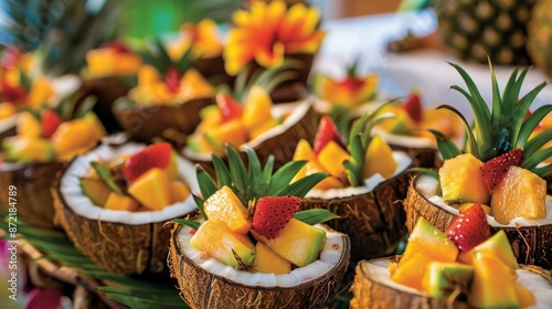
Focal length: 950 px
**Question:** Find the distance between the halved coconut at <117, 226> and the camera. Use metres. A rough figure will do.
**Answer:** Maybe 0.68 m.

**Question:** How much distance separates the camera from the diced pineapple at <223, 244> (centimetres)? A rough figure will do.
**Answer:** I'd estimate 56 cm.

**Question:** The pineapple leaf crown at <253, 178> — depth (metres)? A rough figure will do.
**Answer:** It's roughly 0.61 m from the lens.

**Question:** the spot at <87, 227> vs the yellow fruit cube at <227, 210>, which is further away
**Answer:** The spot at <87, 227> lies farther out.

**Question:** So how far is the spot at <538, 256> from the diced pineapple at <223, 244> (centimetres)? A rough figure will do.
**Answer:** Close to 19 cm.

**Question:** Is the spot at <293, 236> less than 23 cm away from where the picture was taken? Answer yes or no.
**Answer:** no

